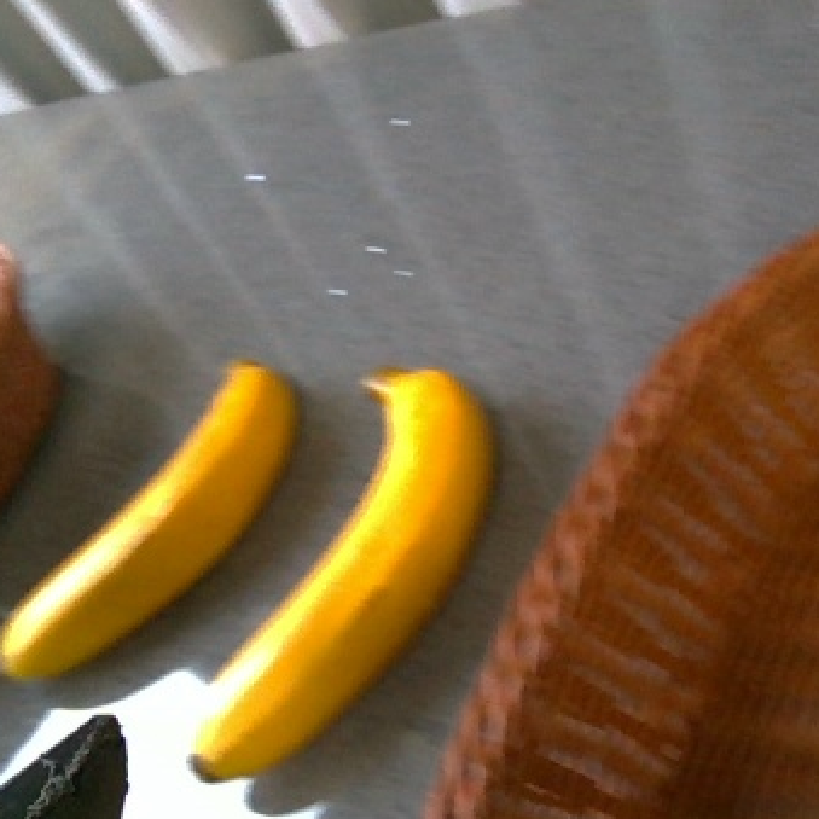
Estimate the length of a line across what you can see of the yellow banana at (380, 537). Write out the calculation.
True size ≈ 16.5 cm
Edge pixels: (260, 772), (459, 386)
Apparent size = √((459 - 260)² + (772 - 386)²) = 434 px
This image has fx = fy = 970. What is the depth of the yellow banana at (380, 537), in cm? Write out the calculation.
Distance = focal length · true size / apparent size = 970 · 16.5 / 434 = 36.9 cm
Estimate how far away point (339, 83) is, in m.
0.64
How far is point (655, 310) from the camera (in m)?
0.40
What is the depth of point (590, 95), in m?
0.51
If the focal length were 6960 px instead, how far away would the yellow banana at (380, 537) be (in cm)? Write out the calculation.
Distance = focal length · true size / apparent size = 6960 · 16.5 / 434 = 264.6 cm
